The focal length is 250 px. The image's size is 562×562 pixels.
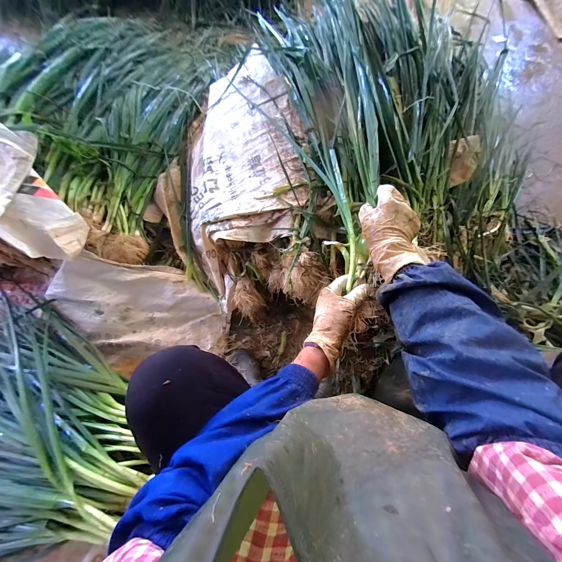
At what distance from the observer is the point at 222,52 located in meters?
1.054

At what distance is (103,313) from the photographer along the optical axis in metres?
0.690

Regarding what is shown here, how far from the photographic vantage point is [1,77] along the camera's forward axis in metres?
0.687

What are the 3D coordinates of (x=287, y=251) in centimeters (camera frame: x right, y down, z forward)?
(1.4, -6.1, 53.0)

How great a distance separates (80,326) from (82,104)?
0.632 m

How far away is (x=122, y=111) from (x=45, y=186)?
0.307 m

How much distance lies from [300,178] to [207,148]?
31.5 cm

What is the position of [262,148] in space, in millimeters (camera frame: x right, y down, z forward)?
(-45, -316, 606)

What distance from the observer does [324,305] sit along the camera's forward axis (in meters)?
0.390

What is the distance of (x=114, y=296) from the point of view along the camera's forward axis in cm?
70.0

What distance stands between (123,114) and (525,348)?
3.319 ft

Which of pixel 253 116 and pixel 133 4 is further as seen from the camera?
pixel 133 4

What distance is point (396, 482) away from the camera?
0.176 m

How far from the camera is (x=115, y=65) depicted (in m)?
0.789

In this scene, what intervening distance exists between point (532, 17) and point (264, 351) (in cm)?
183.6

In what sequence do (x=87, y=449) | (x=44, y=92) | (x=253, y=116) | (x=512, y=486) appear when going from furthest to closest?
1. (x=44, y=92)
2. (x=253, y=116)
3. (x=87, y=449)
4. (x=512, y=486)

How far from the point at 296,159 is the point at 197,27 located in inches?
45.39

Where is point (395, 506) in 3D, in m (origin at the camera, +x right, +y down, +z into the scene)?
(0.072, 0.142, 0.160)

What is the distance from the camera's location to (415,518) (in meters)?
0.154

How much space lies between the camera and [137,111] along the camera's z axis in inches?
29.46

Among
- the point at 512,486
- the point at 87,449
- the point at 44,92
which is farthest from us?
the point at 44,92

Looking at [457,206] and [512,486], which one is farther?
[457,206]

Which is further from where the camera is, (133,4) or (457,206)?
(133,4)
